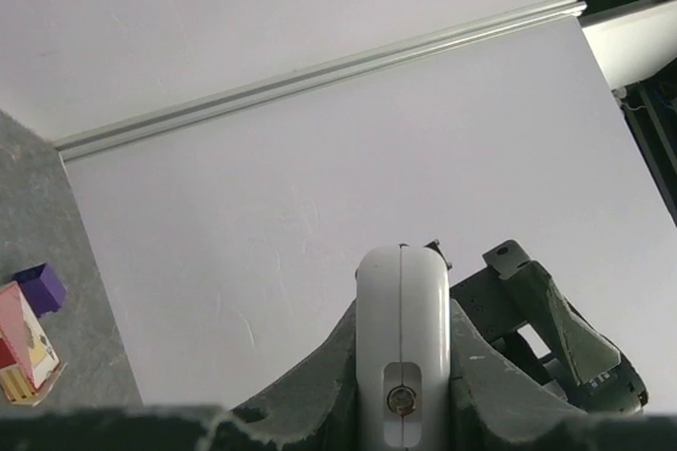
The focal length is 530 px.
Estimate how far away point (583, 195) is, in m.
0.941
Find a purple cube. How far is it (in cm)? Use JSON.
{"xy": [43, 289], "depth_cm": 51.2}
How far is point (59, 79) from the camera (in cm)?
66.1
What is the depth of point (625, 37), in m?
1.641
